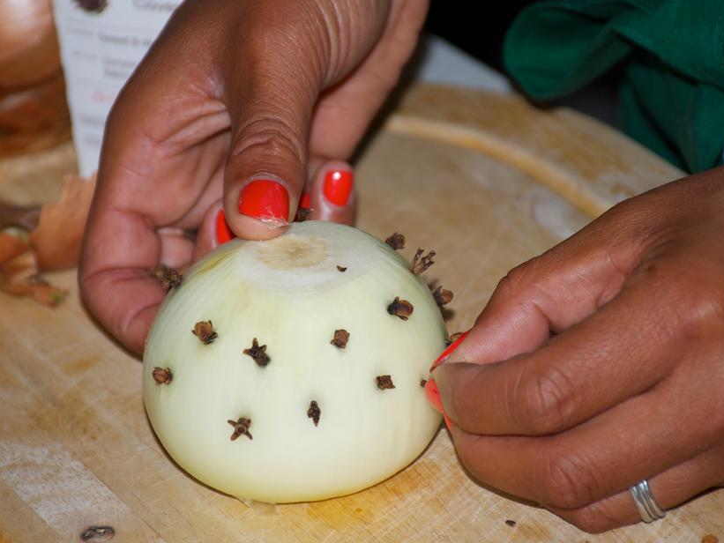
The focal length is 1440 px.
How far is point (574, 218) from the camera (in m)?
0.52
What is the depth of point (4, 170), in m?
0.54
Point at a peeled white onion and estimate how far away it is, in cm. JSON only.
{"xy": [296, 367], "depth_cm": 37.6}
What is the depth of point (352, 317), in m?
0.38
